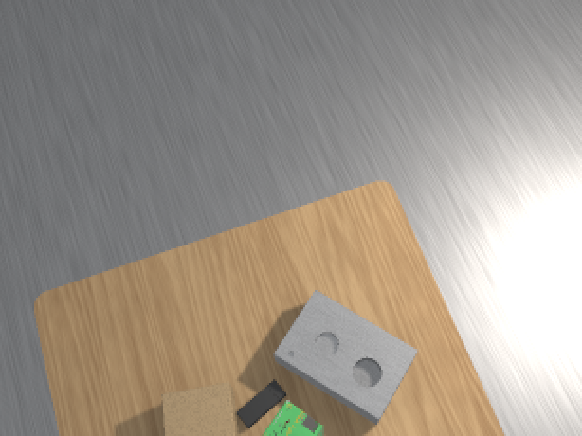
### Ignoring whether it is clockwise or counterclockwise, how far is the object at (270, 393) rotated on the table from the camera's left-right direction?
about 40 degrees

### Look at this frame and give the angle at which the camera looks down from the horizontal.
about 67 degrees

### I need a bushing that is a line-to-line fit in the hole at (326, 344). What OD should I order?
about 0.026 m

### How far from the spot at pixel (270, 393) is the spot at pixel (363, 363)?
about 0.105 m

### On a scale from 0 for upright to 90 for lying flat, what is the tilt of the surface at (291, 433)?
about 90 degrees

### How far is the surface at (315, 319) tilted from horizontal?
about 0 degrees

